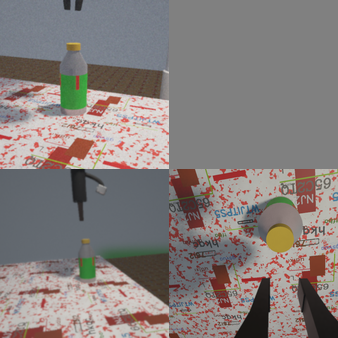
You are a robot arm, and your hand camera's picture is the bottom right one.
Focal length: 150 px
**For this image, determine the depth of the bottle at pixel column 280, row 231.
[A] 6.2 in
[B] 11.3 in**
[A] 6.2 in

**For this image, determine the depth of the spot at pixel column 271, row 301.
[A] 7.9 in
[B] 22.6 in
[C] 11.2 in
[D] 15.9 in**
[D] 15.9 in

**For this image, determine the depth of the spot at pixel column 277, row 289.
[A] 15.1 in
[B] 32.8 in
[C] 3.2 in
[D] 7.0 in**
[A] 15.1 in

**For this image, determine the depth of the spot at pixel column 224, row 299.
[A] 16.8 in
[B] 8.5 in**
[A] 16.8 in

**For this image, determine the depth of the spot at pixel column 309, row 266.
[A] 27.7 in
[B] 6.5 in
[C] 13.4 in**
[C] 13.4 in

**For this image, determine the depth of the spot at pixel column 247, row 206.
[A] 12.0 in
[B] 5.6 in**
[A] 12.0 in

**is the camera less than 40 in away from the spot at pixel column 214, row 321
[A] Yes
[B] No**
[A] Yes

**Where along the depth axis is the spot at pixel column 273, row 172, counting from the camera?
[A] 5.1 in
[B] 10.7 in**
[B] 10.7 in

